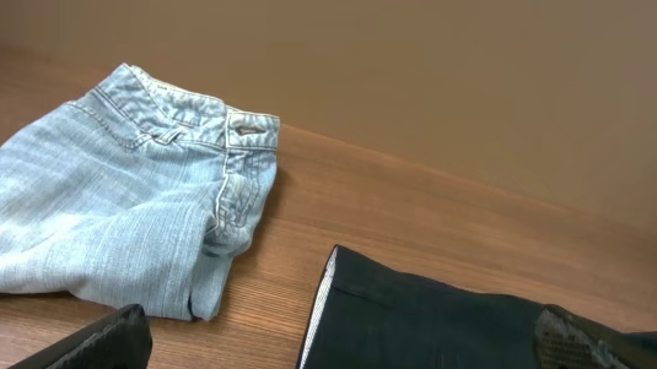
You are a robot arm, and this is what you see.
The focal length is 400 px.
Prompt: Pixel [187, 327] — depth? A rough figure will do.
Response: 11 in

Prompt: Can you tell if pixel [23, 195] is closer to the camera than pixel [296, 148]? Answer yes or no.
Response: Yes

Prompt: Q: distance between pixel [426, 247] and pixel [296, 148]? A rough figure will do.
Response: 9 in

